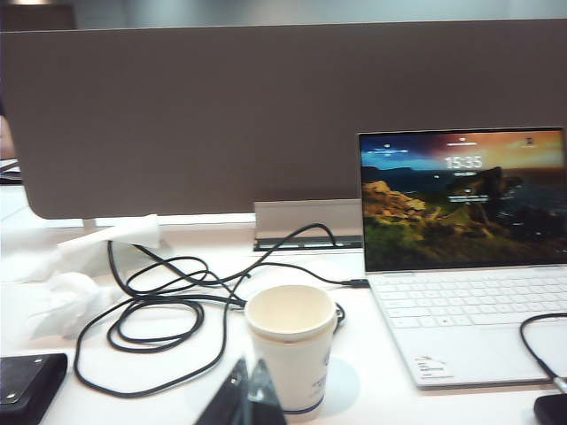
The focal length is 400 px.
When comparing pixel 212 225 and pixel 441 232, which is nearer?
pixel 441 232

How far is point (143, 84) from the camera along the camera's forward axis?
67.5 centimetres

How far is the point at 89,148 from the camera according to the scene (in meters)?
0.711

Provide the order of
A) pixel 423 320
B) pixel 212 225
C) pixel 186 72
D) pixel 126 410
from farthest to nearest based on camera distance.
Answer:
pixel 212 225
pixel 186 72
pixel 423 320
pixel 126 410

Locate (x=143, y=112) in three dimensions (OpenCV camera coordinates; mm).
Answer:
(-252, -173, 691)

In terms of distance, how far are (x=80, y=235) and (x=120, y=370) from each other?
41.6 centimetres

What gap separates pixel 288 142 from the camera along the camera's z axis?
71.5cm

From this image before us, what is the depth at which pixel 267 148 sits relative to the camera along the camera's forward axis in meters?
0.717

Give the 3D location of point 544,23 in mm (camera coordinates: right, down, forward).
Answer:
(416, -313, 659)

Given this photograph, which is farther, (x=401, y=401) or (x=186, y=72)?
(x=186, y=72)

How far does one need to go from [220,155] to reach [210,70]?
143 mm

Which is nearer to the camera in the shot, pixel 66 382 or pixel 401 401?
pixel 401 401

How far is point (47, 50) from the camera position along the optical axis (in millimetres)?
655

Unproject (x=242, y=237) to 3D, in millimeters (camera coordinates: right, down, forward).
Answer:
(-86, 43, 706)

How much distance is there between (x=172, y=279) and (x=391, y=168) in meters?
0.345

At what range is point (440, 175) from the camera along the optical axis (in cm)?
56.5

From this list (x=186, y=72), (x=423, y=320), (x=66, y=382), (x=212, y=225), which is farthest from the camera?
(x=212, y=225)

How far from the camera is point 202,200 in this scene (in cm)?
75.0

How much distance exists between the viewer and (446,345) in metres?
0.408

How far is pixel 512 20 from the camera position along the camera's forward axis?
2.155 ft

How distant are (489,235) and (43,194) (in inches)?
29.66

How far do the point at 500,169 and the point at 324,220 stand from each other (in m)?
0.292

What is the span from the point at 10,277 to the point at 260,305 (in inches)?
17.86
